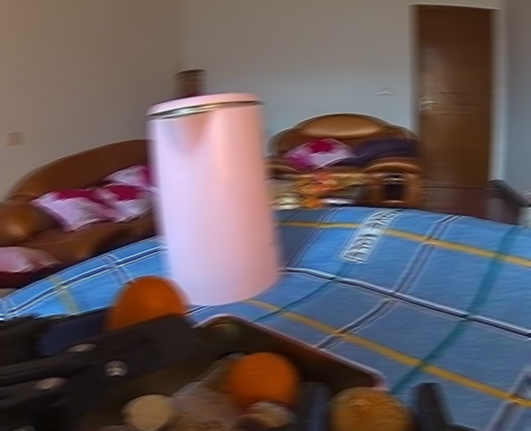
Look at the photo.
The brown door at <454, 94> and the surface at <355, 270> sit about 4.1 meters from each other.
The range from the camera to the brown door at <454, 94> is 3.9 meters.
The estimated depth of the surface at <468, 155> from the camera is 4.0 meters.
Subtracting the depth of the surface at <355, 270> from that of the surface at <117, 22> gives 3.0 meters.
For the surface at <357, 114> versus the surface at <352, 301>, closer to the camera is the surface at <352, 301>.
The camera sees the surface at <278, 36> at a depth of 4.2 meters.
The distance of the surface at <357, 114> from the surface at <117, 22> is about 2.7 meters.
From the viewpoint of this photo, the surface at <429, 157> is 4.1 meters away.
